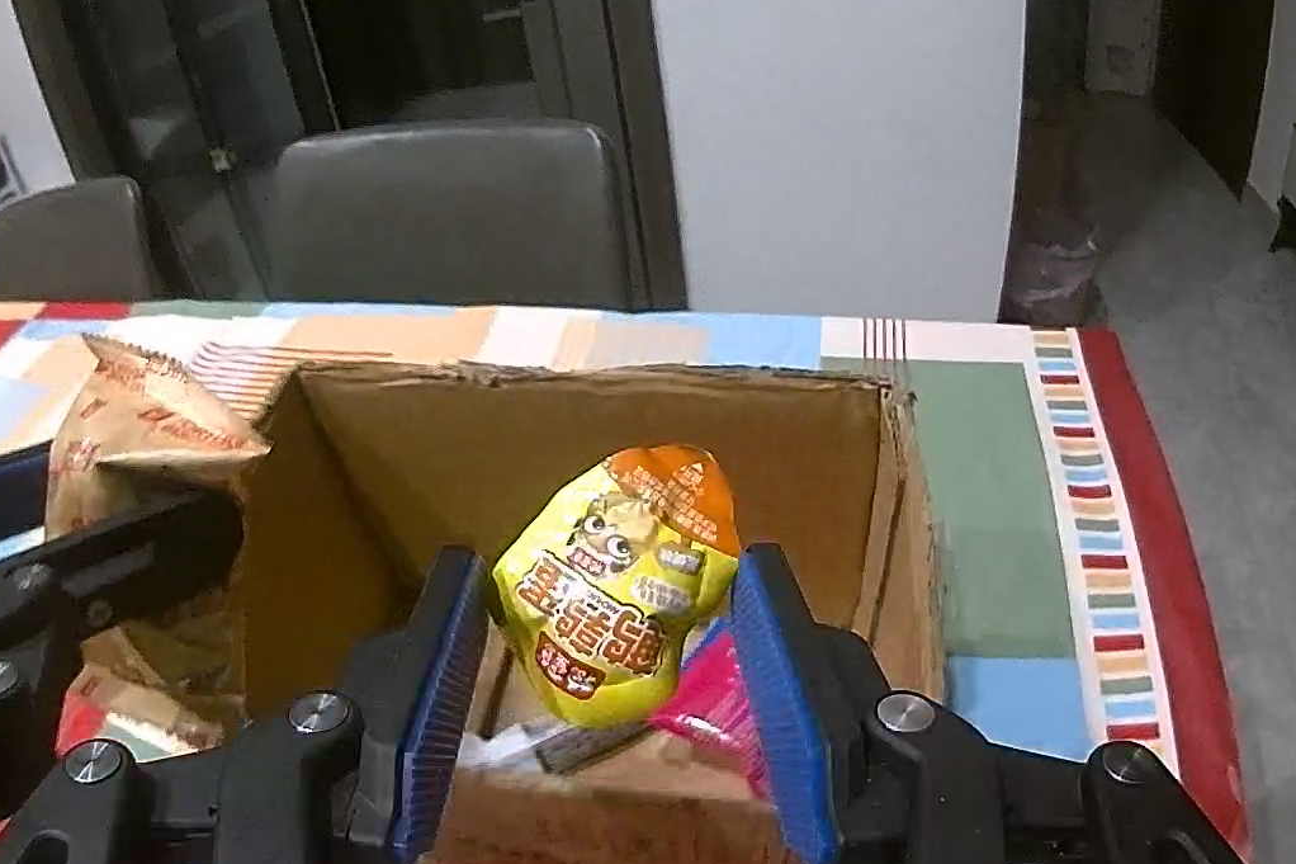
[request] If the yellow snack pouch and the gold biscuit packet near x=147, y=414 traded places, would the gold biscuit packet near x=147, y=414 then be on the right or left of the yellow snack pouch in the photo?
[reply] Right
[request] To get the gold biscuit packet near x=147, y=414 sliding away from the yellow snack pouch, which side of it do I hit, left or right, camera view?
[reply] Right
